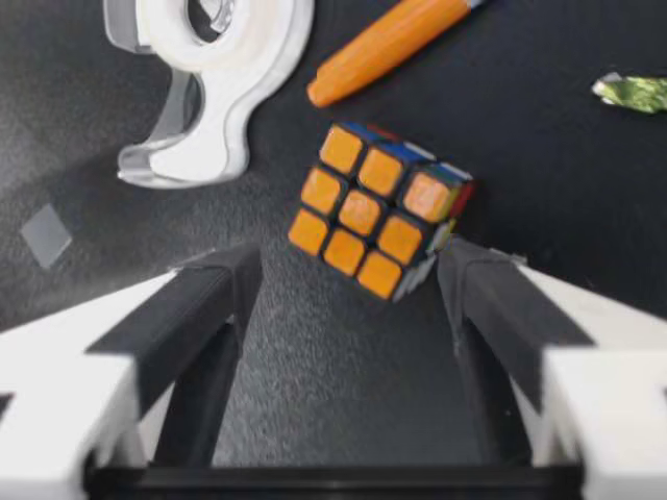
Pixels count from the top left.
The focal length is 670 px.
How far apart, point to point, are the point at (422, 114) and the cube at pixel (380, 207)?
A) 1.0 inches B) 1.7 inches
B)
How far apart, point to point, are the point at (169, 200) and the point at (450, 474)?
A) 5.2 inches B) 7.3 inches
B)
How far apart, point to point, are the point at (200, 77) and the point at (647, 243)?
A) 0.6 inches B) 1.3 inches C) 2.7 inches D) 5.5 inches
D)
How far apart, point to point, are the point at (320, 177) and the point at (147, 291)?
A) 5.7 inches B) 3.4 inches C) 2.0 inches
B)
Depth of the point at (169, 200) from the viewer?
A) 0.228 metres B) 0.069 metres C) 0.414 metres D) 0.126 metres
A)
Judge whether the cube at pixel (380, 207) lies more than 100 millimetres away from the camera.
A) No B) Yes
B)
